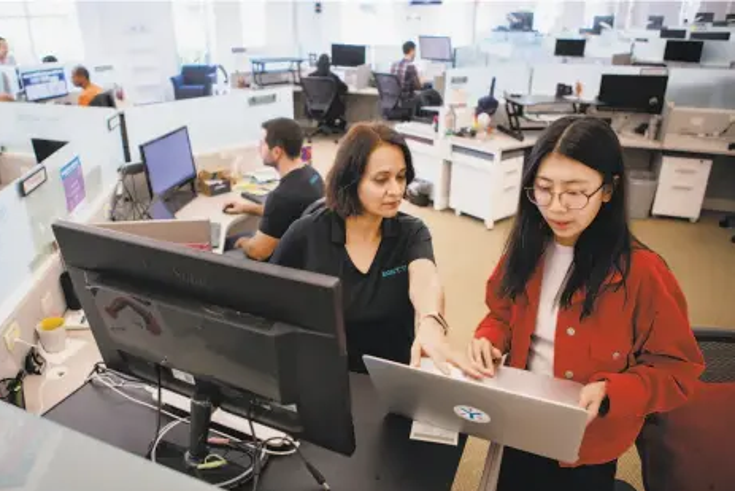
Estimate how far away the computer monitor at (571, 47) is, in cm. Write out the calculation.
Edge pixels: (554, 47), (585, 48)
True size ~ 40.1 cm
Size in the image = sqrt((585 - 554)**2 + (48 - 47)**2) = 31 px
Focal length ~ 570 px
Distance from the camera = focal length * true size / size in the image = 570 * 40.1 / 31 = 737.3 cm
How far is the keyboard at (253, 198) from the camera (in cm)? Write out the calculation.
Edge pixels: (240, 195), (266, 198)
True size ~ 14.9 cm
Size in the image = sqrt((266 - 240)**2 + (198 - 195)**2) = 26 px
Distance from the camera = focal length * true size / size in the image = 570 * 14.9 / 26 = 326.7 cm
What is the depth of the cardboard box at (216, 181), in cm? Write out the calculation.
Edge pixels: (197, 181), (231, 181)
True size ~ 20.1 cm
Size in the image = 231 - 197 = 34 px
Distance from the camera = focal length * true size / size in the image = 570 * 20.1 / 34 = 337.0 cm
